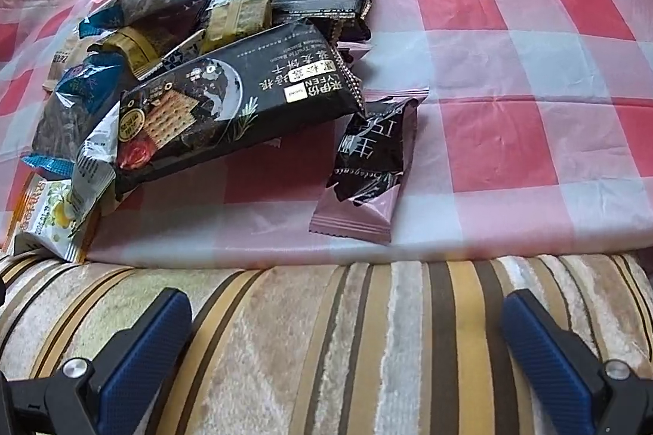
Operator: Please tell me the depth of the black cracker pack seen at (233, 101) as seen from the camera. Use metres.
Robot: It's 0.159 metres away.
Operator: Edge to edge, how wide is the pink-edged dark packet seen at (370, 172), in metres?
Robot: About 0.033 metres, judging by the image.
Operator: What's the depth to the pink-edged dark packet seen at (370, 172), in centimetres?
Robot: It's roughly 15.9 centimetres from the lens.
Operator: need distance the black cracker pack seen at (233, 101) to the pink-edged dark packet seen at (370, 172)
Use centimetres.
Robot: Roughly 7.0 centimetres in a straight line.
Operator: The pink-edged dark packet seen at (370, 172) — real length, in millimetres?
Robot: Maybe 67 millimetres.
